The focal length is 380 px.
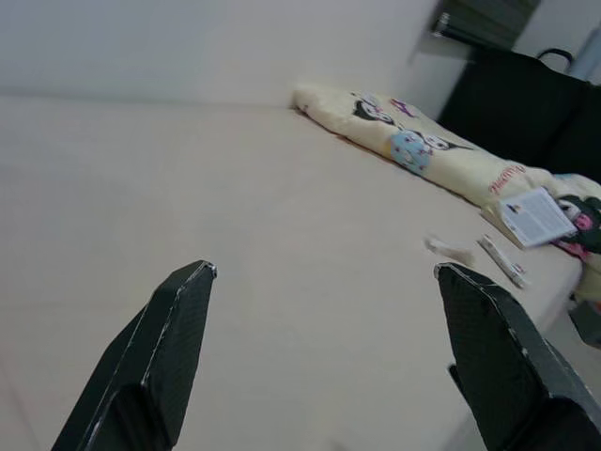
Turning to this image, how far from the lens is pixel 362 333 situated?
0.50m

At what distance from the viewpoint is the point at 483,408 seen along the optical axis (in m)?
0.08

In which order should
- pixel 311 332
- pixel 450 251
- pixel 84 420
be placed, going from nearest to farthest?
pixel 84 420 → pixel 311 332 → pixel 450 251

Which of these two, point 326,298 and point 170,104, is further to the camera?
point 170,104

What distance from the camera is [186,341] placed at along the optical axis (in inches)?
3.46

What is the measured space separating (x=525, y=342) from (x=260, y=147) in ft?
2.67

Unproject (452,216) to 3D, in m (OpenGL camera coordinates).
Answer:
(0.352, 0.017, -0.904)

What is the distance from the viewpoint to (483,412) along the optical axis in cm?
8.3

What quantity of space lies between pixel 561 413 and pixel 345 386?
0.39 meters

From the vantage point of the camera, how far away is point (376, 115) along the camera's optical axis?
1.25 metres

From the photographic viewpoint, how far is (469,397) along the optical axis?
0.297 feet

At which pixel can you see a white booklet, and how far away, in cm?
(536, 216), 97.6 cm

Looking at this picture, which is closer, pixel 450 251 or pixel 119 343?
pixel 119 343

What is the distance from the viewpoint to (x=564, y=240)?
3.223 ft

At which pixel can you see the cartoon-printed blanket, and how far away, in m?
(418, 150), 1.009 m

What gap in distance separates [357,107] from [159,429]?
1.23m

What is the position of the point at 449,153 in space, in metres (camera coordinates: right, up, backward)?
(0.386, 0.186, -1.012)

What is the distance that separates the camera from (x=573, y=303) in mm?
1023

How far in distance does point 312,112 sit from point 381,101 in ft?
1.21
